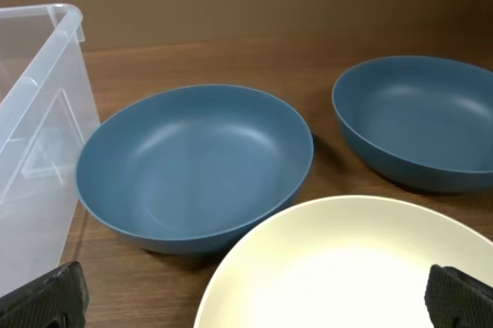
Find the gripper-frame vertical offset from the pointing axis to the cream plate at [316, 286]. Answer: down: 123 mm
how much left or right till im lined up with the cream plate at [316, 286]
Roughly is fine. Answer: right: 36 mm
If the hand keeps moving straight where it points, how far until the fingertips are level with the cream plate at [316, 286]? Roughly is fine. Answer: roughly 119 mm
